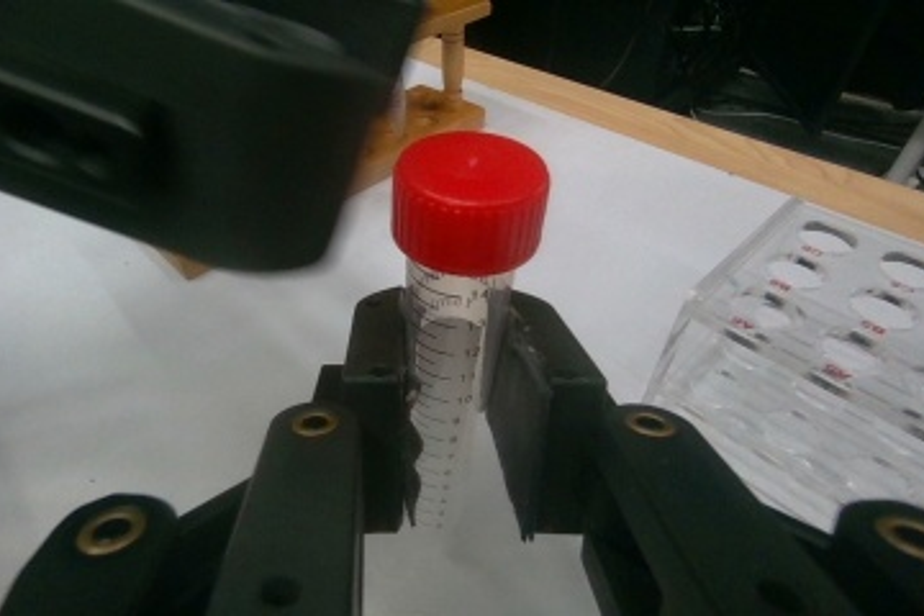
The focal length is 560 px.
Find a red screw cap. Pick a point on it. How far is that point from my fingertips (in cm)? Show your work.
Where the fingertips would meet: pixel (438, 339), depth ≈ 11.2 cm
Red screw cap: pixel (473, 175), depth ≈ 6.1 cm
Ahead = object depth − fingertip depth = 6.1 − 11.2 = -5.1 cm
Right of the fingertips ≈ 0.0 cm
Down from the fingertips ≈ -2.1 cm
Distance = √(ahead² + right² + down²) = √((-5.1)² + 0.0² + (-2.1)²) = 5.5 cm
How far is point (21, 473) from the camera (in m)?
0.22
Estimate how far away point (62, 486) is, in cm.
21.4
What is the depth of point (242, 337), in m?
0.27
